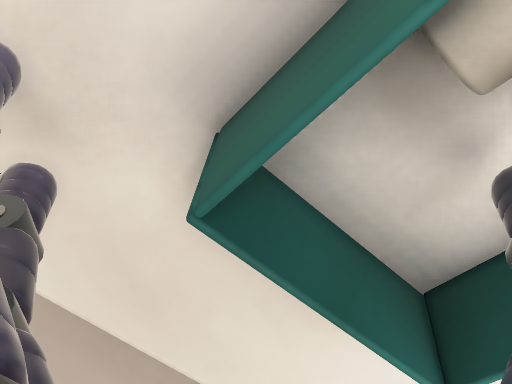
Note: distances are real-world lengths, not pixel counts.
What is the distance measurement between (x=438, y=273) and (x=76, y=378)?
32.1 cm

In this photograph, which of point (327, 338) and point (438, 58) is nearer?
point (438, 58)

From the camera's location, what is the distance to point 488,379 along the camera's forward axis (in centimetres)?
18.3

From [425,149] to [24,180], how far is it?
0.494 ft

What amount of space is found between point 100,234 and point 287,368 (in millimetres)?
145

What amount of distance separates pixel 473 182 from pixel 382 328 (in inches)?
2.84

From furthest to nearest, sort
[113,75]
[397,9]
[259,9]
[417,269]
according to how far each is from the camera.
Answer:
[417,269], [113,75], [259,9], [397,9]

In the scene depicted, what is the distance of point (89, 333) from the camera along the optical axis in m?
0.425

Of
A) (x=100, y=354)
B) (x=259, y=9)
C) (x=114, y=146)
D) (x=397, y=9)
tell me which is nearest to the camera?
(x=397, y=9)

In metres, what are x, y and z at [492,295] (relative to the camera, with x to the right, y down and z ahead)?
(0.105, 0.046, 0.204)

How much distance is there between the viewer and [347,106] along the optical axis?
0.177 meters

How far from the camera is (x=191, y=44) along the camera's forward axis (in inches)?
6.65

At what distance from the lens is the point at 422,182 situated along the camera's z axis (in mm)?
195

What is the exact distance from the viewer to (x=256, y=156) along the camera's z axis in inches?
5.15

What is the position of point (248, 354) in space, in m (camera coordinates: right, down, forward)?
(-0.005, 0.101, 0.285)

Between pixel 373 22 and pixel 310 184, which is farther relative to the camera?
pixel 310 184

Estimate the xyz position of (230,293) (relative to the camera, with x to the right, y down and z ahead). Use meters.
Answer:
(-0.014, 0.056, 0.252)

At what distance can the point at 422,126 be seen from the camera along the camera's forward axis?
17.9 centimetres

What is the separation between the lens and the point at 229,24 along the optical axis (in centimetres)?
16.3

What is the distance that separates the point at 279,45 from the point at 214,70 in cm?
2.7

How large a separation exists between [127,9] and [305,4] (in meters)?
0.063

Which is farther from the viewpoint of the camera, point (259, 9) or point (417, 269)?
point (417, 269)

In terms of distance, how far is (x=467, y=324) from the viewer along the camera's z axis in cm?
20.5
